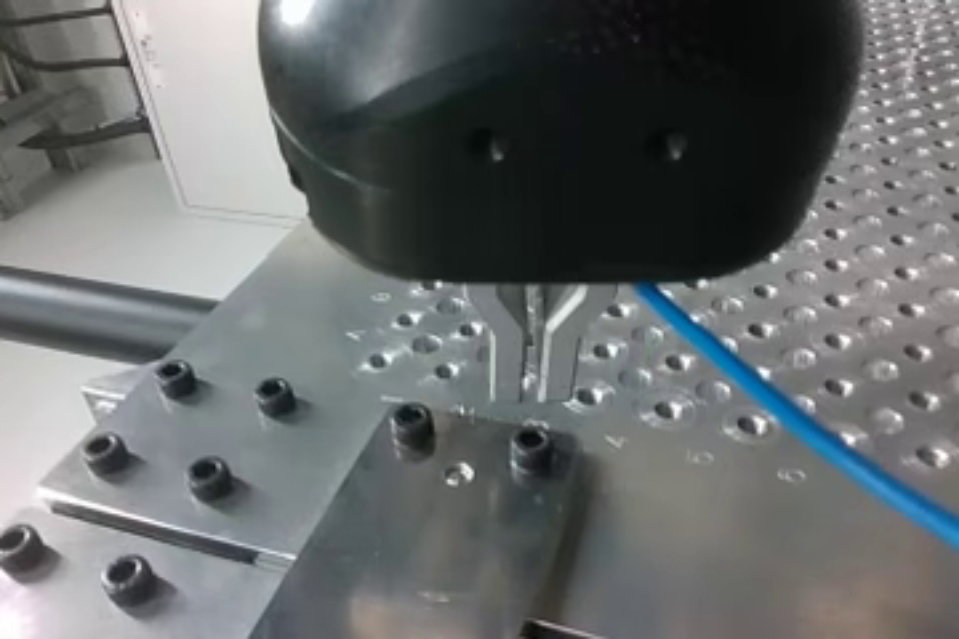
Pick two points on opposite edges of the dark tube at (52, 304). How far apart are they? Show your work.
True size: about 2.8 cm
Edges: (46, 346), (57, 275)
Size in pixels = sqrt((57 - 46)^2 + (346 - 275)^2) = 72 px
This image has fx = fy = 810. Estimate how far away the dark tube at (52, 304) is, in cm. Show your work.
Depth = focal length * true size / size in pixels = 810 * 2.8 / 72 = 31.5 cm
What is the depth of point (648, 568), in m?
0.168
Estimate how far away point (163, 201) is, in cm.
181.8
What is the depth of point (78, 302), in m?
0.312
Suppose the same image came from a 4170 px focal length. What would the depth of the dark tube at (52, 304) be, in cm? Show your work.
Depth = focal length * true size / size in pixels = 4170 * 2.8 / 72 = 162.2 cm
